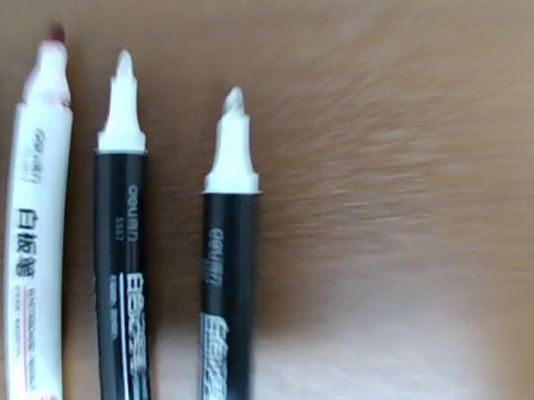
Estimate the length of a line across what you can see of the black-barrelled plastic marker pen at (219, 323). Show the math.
Physical span ≈ 1.3 cm
Edges: (201, 323), (252, 324)
Apparent span = √((252 − 201)² + (324 − 323)²) = 51 px
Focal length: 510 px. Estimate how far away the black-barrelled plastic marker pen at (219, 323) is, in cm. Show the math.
Distance = focal length × physical span / apparent span = 510 × 1.3 / 51 = 13.0 cm
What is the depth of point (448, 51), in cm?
14.3
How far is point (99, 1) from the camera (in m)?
0.14
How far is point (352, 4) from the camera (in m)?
0.14
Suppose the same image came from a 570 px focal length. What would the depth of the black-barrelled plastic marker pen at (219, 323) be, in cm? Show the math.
Distance = focal length × physical span / apparent span = 570 × 1.3 / 51 = 14.5 cm
